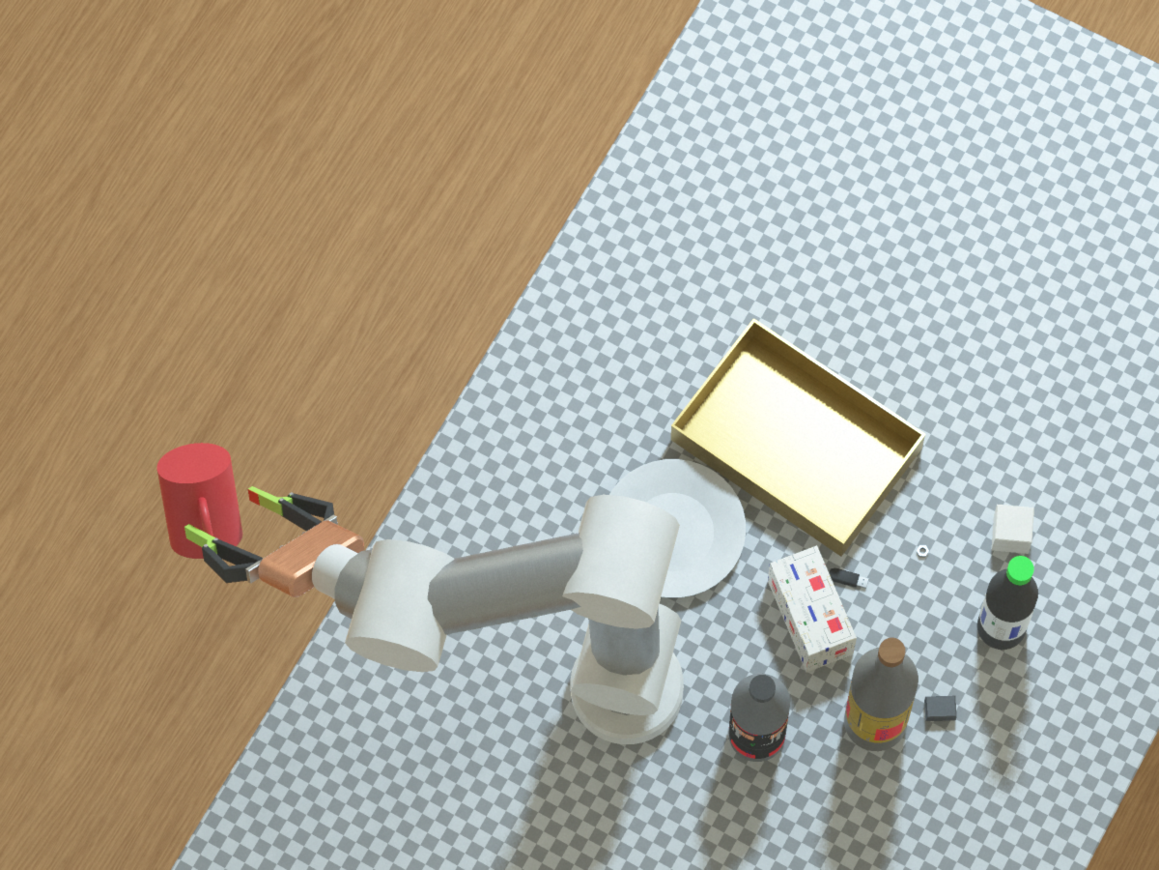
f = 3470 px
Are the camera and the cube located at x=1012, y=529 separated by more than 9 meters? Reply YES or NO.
NO
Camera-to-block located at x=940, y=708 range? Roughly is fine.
approx. 4.2 meters
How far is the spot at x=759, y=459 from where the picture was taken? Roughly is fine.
approx. 4.3 meters
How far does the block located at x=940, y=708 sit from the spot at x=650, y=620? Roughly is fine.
approx. 0.6 meters
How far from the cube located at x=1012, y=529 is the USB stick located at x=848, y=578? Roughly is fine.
approx. 0.2 meters
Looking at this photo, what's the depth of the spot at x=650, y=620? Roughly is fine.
approx. 3.7 meters
